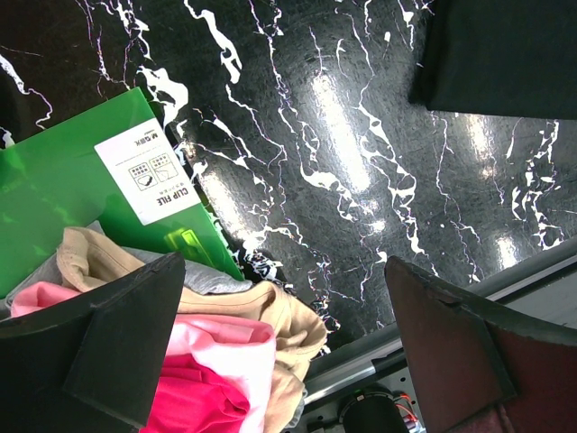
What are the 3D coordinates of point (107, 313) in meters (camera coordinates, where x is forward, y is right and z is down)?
(0.087, -0.046, 0.023)

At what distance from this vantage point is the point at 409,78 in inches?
11.18

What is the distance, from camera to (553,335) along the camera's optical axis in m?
0.069

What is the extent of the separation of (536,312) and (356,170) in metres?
0.273

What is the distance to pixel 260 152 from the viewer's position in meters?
0.287

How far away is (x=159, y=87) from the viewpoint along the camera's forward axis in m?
0.260

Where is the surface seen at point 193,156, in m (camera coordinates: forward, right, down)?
(0.280, -0.077, -0.051)

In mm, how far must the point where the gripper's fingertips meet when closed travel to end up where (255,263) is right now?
175

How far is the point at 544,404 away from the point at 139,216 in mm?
277

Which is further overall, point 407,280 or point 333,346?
point 333,346

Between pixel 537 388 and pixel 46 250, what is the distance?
33.2 centimetres

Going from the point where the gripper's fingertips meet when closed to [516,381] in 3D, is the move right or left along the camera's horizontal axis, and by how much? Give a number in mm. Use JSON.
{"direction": "right", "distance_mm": 45}

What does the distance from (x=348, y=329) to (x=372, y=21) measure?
281 mm

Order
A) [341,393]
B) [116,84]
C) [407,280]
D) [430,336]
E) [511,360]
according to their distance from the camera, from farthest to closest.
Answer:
[341,393] > [116,84] > [407,280] > [430,336] > [511,360]

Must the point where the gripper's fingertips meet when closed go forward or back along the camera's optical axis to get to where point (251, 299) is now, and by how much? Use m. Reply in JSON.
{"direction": "forward", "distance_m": 0.134}

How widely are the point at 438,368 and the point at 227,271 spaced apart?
22.4 cm

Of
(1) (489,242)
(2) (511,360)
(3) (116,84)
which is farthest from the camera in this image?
(1) (489,242)

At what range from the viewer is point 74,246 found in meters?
0.244

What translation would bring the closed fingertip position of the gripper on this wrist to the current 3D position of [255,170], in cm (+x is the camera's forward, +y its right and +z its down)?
(14.2, -2.6, -6.0)

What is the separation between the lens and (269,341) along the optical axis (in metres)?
0.260

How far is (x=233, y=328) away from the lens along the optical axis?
261 mm

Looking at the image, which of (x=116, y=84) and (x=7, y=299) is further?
(x=7, y=299)

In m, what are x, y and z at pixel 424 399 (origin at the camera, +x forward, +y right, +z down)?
(0.110, 0.043, 0.057)

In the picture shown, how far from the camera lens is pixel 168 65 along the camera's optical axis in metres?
0.256

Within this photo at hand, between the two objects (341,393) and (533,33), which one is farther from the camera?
(341,393)

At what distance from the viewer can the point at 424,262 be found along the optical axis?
34.6 centimetres

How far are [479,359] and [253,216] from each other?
0.240 meters
